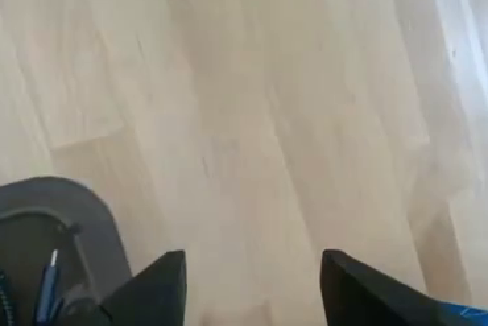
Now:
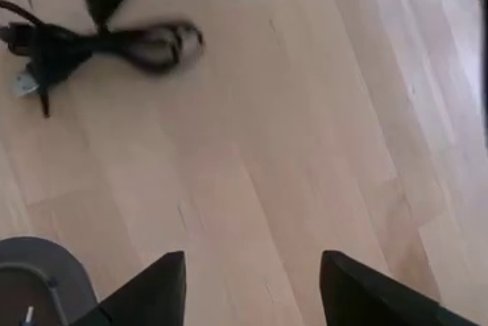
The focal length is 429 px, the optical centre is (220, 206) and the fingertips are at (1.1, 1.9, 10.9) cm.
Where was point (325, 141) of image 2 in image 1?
[356, 100]
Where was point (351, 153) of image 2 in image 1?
[383, 114]
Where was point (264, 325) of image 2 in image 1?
[283, 283]
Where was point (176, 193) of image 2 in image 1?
[200, 142]
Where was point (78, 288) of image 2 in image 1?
[102, 232]
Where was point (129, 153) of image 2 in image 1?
[155, 97]
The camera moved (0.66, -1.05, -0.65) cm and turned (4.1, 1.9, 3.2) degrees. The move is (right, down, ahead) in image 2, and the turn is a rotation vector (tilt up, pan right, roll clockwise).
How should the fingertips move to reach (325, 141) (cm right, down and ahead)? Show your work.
Match in image 1: (356, 100)
Lens distortion: small
With the camera's turn undone = (356, 100) rotated by (-4.1, -1.9, -3.2) degrees = (333, 126)
Shift in y = 126 - 141 = -15 px
Pixels from centre = 126 - 206 = -80 px
Depth = (focal length · move down - pixels from centre · move ahead) / shift = (429 · (-1.05) - (-80) · (-0.65)) / (-15) = (-450.45 - 52) / (-15) = -502.45 / (-15) = 33.5 cm
Right of the camera = (x - centre x) · depth / focal length = (325 - 220) · 33.5 / 429 = 8.2 cm
Down from the camera = (y - centre y) · depth / focal length = (141 - 206) · 33.5 / 429 = -5.1 cm
Offset = (right, down, depth) - fingertips = (8.2, -5.1, 33.5) - (1.1, 1.9, 10.9) = (7.1, -7.0, 22.6) cm
Between the fingers? no
